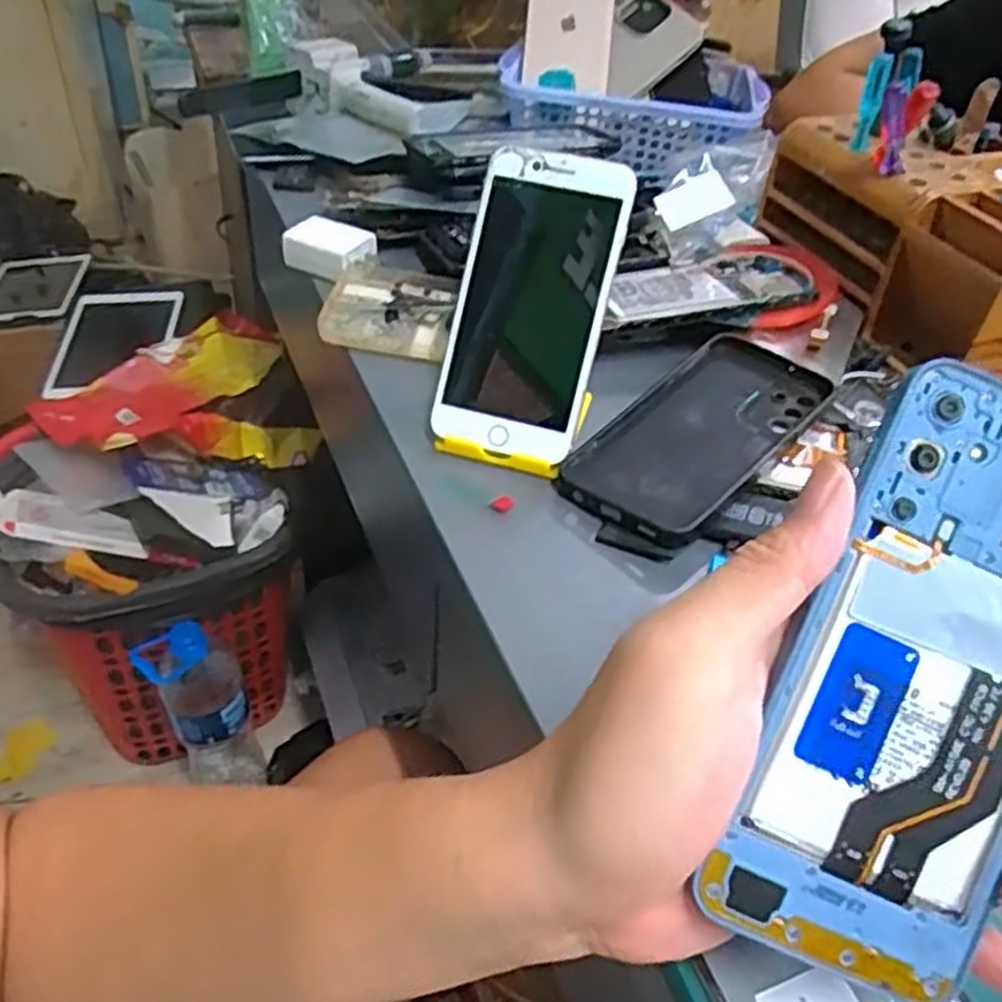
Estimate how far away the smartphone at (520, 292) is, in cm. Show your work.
Opposite edges: (568, 154), (496, 466)
Physical span parallel to the image plane ≈ 16.7 cm
Span in the image = √((568 - 496)² + (466 - 154)²) = 320 px
Focal length ≈ 860 px
Depth = focal length × physical span / span in the image = 860 × 16.7 / 320 = 44.9 cm
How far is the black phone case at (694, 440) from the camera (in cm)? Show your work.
Opposite edges: (607, 522), (779, 355)
Physical span parallel to the image plane ≈ 12.8 cm
Span in the image = √((779 - 607)² + (522 - 355)²) = 240 px
Depth = focal length × physical span / span in the image = 860 × 12.8 / 240 = 45.9 cm
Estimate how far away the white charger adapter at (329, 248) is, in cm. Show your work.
Opposite edges: (289, 227), (375, 256)
Physical span parallel to the image plane ≈ 6.2 cm
Span in the image = √((375 - 289)² + (256 - 227)²) = 91 px
Depth = focal length × physical span / span in the image = 860 × 6.2 / 91 = 58.6 cm
